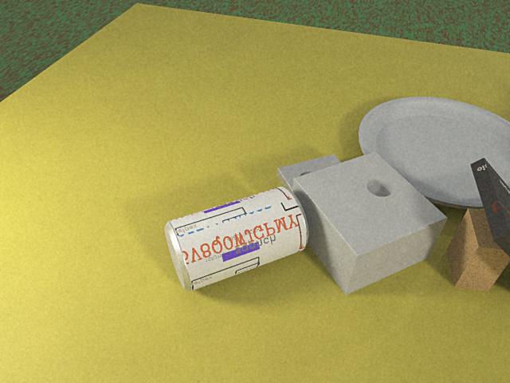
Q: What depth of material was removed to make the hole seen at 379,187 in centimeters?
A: 0.8 cm
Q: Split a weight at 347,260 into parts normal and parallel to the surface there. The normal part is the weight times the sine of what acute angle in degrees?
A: 0°
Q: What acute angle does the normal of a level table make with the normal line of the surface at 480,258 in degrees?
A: 90°
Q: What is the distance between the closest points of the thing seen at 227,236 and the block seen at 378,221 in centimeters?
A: 1.2 cm
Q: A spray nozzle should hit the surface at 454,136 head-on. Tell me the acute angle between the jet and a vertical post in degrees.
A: 0°
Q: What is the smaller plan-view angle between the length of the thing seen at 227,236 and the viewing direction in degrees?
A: 65°
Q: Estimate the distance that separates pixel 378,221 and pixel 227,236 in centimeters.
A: 13.6 cm
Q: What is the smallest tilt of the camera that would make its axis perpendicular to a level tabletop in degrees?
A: 46°
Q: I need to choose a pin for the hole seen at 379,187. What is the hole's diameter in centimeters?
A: 2.5 cm
